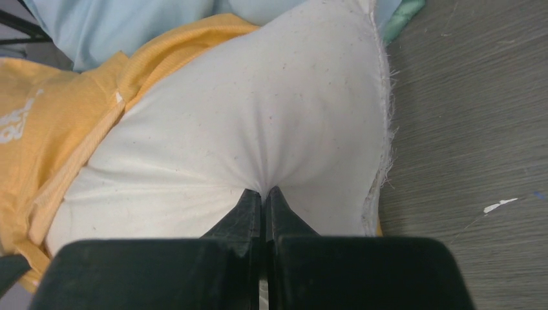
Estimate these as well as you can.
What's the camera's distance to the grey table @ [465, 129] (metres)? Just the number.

0.261

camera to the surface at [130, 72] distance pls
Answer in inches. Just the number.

10.2

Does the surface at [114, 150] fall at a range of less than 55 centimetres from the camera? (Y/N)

Y.

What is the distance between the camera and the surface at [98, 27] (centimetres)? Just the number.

41.3

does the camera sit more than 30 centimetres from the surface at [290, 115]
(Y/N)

N.

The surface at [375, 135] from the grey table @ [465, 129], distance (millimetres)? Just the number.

132

